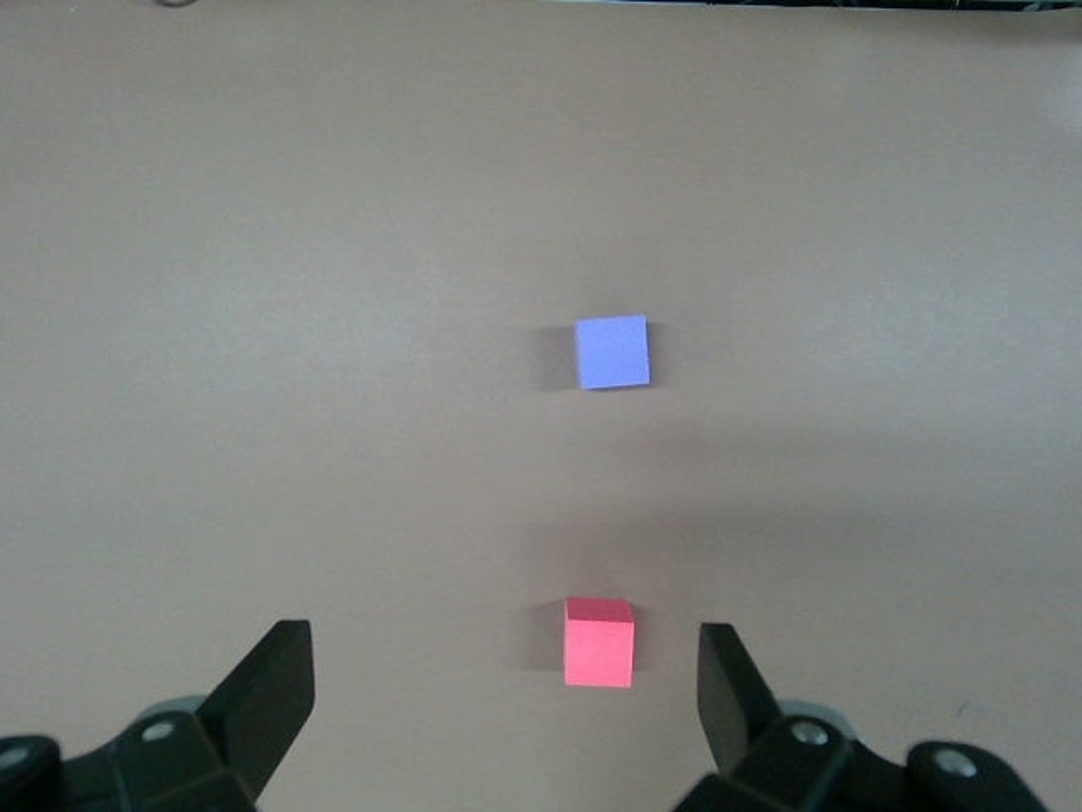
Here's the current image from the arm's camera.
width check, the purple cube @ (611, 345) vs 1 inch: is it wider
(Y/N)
Y
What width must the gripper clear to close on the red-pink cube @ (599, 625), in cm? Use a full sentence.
A gripper closing on the red-pink cube @ (599, 625) needs an opening of about 6 centimetres.
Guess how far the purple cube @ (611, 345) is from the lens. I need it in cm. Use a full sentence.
The purple cube @ (611, 345) lies at roughly 58 centimetres from the camera.
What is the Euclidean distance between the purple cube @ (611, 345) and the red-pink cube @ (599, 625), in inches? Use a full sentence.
The vector from the purple cube @ (611, 345) to the red-pink cube @ (599, 625) has a length of 10 inches.
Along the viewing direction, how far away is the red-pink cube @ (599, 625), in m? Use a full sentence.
Seen from the camera, the red-pink cube @ (599, 625) lies at a depth of 0.60 metres.
